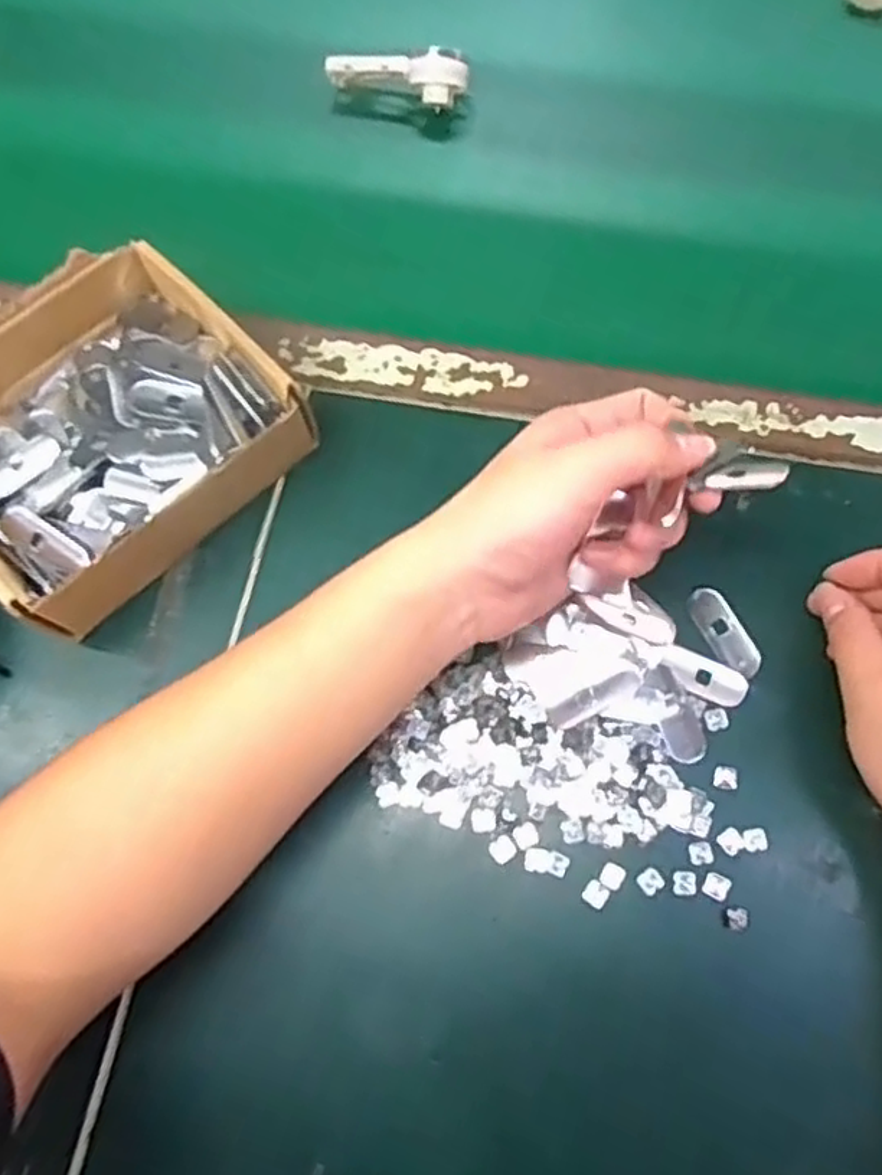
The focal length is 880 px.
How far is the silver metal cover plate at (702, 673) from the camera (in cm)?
44.1
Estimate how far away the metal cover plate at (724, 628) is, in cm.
45.3
